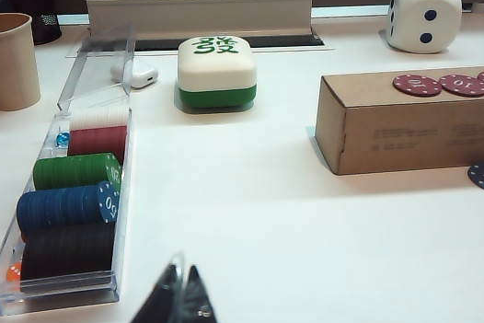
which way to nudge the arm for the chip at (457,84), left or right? right
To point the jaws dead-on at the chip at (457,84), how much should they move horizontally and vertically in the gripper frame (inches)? 8.3 inches to the right, 2.8 inches down
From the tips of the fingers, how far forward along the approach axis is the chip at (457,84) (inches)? ~10.5 inches
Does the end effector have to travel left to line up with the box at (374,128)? no
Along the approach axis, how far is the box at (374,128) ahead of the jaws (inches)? ~9.2 inches
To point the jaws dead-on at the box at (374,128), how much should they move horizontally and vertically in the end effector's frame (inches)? 5.3 inches to the right, 3.9 inches down
